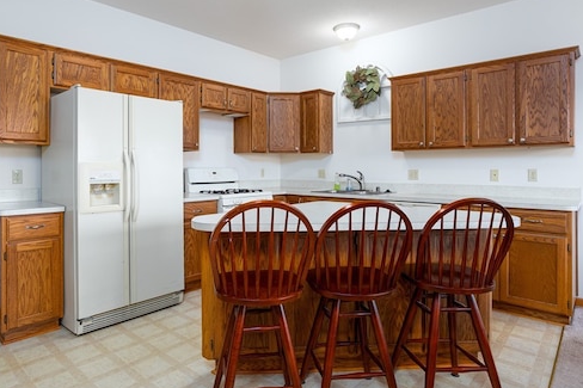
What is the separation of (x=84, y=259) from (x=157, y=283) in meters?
0.63

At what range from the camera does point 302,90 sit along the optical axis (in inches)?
202

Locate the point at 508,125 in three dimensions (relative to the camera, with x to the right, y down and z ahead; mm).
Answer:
(1854, -594, 3452)

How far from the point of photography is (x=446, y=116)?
12.4 ft

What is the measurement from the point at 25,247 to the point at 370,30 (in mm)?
3892

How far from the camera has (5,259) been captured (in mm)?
2442

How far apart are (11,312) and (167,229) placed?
45.9 inches

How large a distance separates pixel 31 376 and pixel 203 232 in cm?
132

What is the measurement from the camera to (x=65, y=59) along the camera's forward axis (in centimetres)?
285

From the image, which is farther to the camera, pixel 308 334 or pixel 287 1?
pixel 287 1

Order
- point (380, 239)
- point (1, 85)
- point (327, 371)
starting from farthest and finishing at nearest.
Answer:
point (1, 85)
point (380, 239)
point (327, 371)

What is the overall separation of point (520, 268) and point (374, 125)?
2.11 meters

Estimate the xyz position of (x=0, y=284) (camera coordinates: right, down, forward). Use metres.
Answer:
(-1.92, 0.60, 2.46)

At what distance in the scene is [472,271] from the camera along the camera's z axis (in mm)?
1895

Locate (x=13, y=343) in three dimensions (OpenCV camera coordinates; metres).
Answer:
(-1.84, 0.99, 2.51)

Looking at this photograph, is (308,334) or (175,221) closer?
(308,334)

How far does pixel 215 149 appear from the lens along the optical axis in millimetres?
4562

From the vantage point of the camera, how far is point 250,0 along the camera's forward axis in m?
3.42

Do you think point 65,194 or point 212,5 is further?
point 212,5

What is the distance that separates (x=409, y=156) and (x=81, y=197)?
3271 mm

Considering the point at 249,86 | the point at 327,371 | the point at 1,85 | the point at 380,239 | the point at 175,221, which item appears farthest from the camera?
the point at 249,86

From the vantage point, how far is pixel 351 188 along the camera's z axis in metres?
4.75

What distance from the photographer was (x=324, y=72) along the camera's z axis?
4929mm
